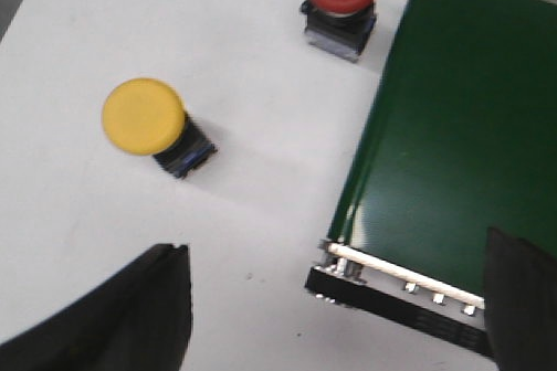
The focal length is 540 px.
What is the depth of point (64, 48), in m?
0.34
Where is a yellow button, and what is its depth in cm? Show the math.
Position in the image: (144, 112)
Edges: (102, 116), (185, 116)
Apparent size = 185 - 102 = 83 px
Real size: about 3.8 cm
Depth = focal length * real size / apparent size = 540 * 3.8 / 83 = 24.7 cm
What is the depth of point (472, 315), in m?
0.25
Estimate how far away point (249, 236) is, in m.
0.32
